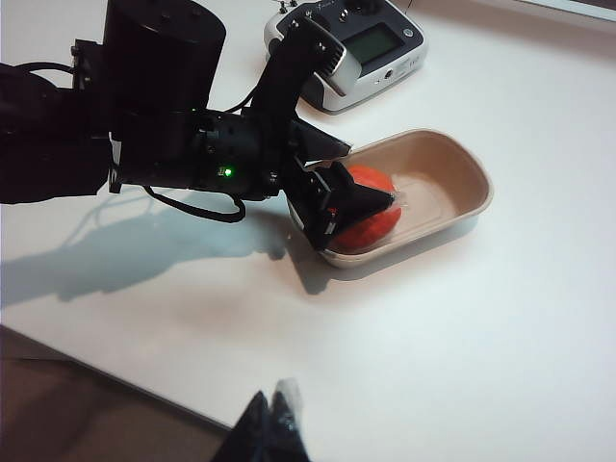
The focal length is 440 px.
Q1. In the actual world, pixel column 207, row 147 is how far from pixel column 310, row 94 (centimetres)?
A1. Around 26.3 centimetres.

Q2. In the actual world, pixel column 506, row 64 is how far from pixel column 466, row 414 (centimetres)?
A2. Around 45.5 centimetres.

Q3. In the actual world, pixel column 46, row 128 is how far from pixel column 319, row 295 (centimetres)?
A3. Around 24.5 centimetres.

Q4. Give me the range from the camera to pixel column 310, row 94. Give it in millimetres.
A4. Around 515 millimetres.

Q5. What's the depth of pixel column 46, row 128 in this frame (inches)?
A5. Around 9.2 inches.

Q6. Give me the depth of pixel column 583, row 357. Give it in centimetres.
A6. Around 36.9 centimetres.

